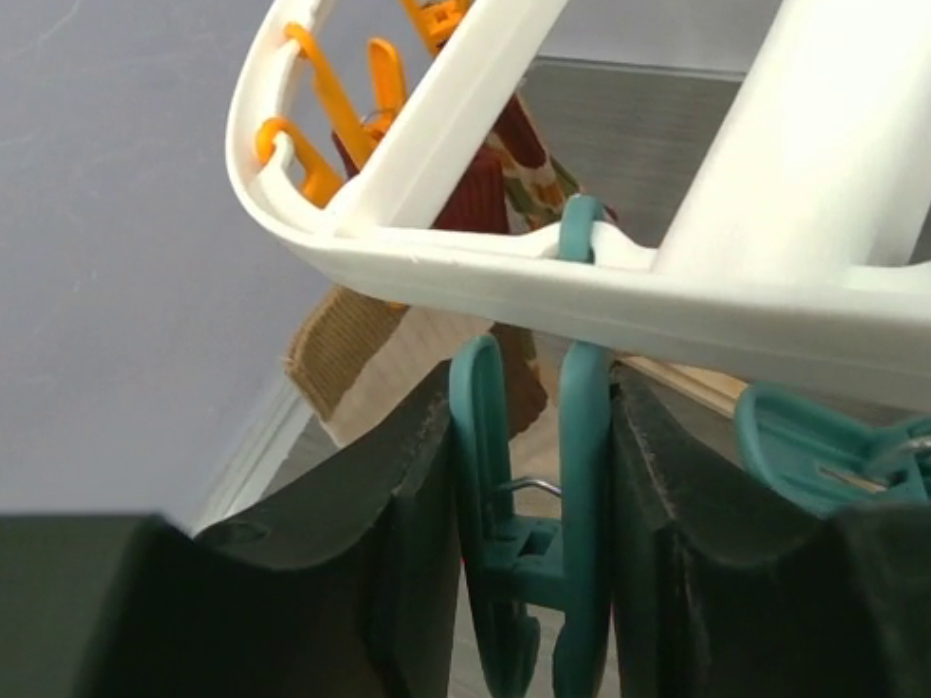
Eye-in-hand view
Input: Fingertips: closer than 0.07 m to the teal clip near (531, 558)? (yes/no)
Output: Yes.
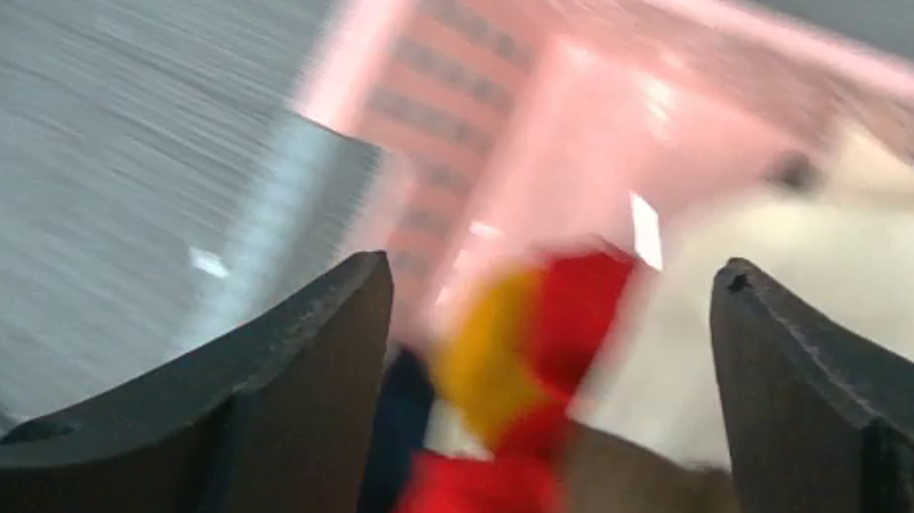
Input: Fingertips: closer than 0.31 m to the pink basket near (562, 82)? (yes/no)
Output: Yes.
